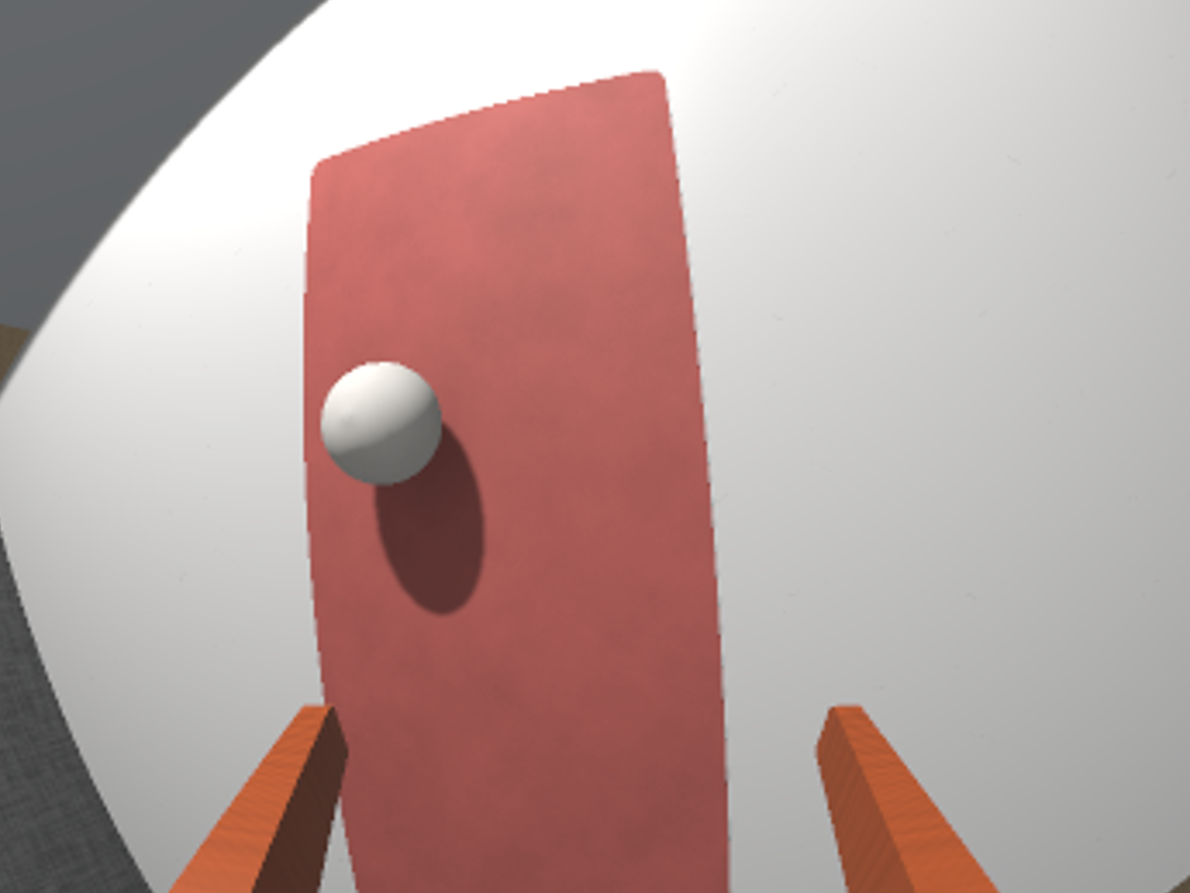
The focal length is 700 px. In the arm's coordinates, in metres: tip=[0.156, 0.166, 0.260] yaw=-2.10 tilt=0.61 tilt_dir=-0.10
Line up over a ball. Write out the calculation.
Ball: at (381, 422)
Where the gripper would land if lowered straight down: (700, 610)
Gap right in the picture ≈ -0.130 m
Gap up in the picture ≈ 0.084 m
Picture right, in the arm's axes = (cos(yaw), sin(yaw)) = (cos(-2.10), sin(-2.10)) = (-0.505, -0.863)
Picture up, in the arm's axes = (-sin(yaw), cos(yaw)) = (0.863, -0.505)
Move = gap right × picture right + gap up × picture up = -0.130 × (-0.505, -0.863) + 0.084 × (0.863, -0.505) = (0.138, 0.070) m
Target = tip + move = (0.156, 0.166) + (0.138, 0.070) = (0.294, 0.236) m
Distance to move = √(0.138² + 0.070²) = 0.155 m
Lined up before the move (within 0.02 m)? 0.155 ≥ 0.02, so no
